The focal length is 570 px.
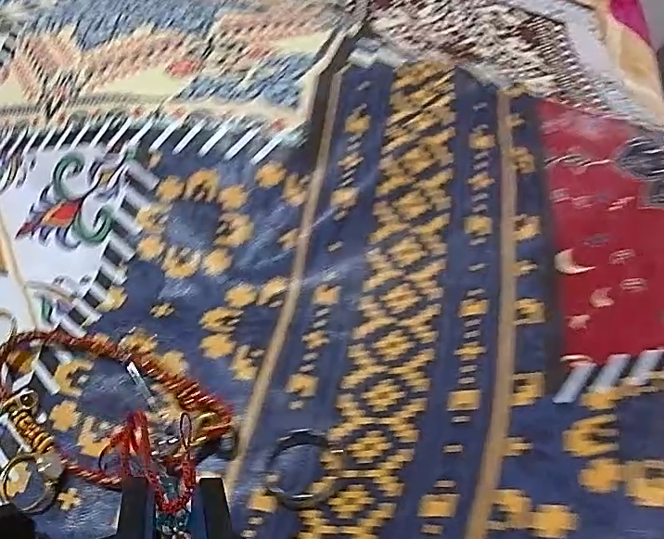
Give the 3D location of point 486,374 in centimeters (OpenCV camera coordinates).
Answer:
(4.5, 2.8, 15.9)

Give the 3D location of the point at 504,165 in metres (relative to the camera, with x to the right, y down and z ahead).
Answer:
(0.068, -0.040, 0.212)

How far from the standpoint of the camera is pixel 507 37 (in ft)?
1.661

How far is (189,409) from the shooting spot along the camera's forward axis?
15.6 cm

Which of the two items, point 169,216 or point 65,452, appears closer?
point 65,452

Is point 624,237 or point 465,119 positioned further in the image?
point 465,119

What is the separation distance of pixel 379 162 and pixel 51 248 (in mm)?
128

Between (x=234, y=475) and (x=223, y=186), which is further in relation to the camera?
(x=223, y=186)

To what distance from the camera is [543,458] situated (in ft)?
0.412

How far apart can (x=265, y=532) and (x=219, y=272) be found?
91 mm

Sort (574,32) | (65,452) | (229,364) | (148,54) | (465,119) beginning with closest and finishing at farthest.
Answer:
(65,452) < (229,364) < (465,119) < (148,54) < (574,32)

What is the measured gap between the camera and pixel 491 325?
173 millimetres

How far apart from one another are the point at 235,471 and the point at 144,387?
0.038m

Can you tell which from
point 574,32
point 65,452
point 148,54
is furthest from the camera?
point 574,32

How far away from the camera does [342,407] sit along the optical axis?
0.541 feet

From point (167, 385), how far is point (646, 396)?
0.438 ft

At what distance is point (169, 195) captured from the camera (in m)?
0.206

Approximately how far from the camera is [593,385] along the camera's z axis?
0.449ft

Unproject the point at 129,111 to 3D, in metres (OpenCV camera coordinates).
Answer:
(-0.079, -0.067, 0.220)

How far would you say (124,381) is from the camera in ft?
0.523

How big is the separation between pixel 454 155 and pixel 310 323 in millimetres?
86

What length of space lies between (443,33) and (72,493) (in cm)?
49.0

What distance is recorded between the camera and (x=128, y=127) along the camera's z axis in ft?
0.708
